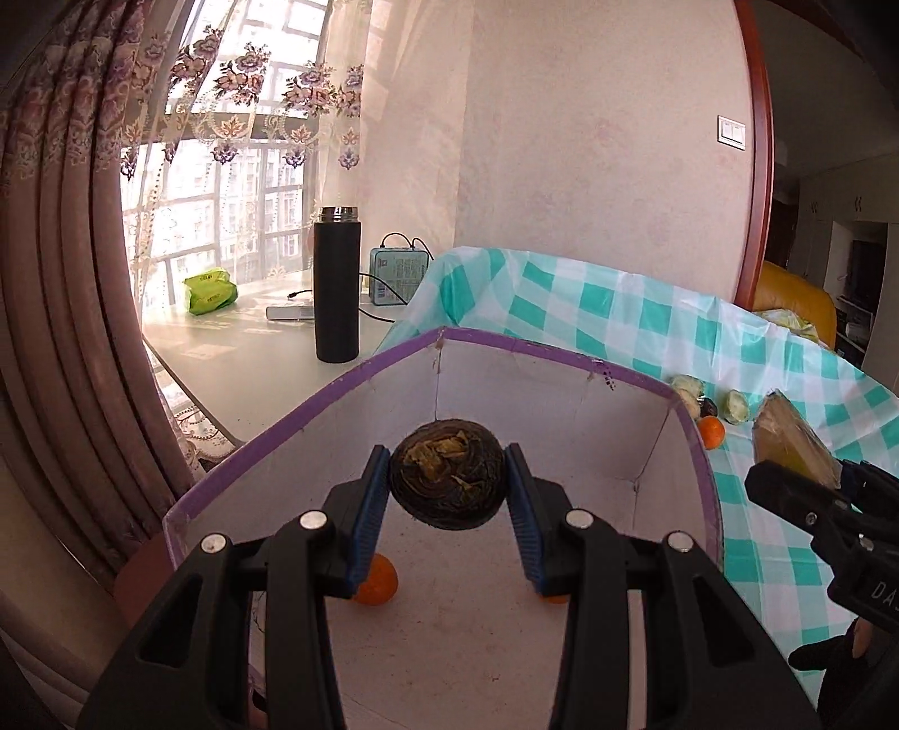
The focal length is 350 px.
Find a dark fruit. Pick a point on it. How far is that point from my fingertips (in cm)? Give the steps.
Where the fingertips would meet: at (447, 460), depth: about 13.1 cm
Dark fruit: at (448, 470), depth: about 10.5 cm
Forward = object depth - fingertip depth = 10.5 - 13.1 = -2.6 cm
Right of the fingertips: about 0.0 cm
Down from the fingertips: about -0.3 cm
Total distance = sqrt(forward^2 + right^2 + down^2) = sqrt((-2.6)^2 + 0.0^2 + (-0.3)^2) = 2.6 cm
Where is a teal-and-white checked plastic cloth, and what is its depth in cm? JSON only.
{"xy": [647, 325], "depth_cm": 53.0}
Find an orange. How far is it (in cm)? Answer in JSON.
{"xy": [382, 581], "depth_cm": 19.4}
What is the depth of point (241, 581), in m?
0.061
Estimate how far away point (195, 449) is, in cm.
86.1
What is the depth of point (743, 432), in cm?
40.0
